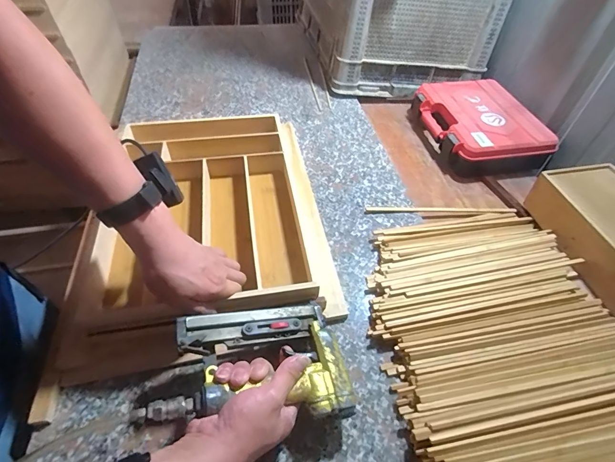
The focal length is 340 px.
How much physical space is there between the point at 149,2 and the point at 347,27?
1.580 metres

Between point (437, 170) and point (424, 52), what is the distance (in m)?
0.359

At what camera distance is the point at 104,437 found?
15.78 inches

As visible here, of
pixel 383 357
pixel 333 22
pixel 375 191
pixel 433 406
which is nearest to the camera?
pixel 433 406

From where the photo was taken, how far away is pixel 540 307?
502 mm

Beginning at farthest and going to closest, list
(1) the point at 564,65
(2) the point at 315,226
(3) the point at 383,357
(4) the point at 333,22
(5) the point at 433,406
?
1. (4) the point at 333,22
2. (1) the point at 564,65
3. (2) the point at 315,226
4. (3) the point at 383,357
5. (5) the point at 433,406

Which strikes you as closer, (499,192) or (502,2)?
(499,192)

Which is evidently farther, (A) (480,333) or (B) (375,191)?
(B) (375,191)

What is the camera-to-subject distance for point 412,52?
2.935ft

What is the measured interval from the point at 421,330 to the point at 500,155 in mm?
448

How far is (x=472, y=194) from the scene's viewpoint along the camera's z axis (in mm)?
717

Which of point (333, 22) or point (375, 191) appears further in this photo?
point (333, 22)

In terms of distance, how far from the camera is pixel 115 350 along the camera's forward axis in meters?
0.452

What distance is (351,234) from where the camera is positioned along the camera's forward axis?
0.621m

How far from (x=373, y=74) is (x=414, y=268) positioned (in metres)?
0.605

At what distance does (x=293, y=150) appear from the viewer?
756mm

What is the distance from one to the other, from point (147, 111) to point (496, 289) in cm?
86.2

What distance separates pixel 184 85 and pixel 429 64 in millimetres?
668

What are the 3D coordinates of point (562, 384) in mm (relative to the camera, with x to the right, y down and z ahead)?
(319, 192, 427)

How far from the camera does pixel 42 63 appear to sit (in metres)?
0.294

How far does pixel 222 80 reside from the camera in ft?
3.171

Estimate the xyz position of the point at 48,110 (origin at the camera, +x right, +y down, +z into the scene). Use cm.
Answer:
(-23.1, -10.7, 30.4)

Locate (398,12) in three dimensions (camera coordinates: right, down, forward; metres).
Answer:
(0.224, -0.535, 0.836)
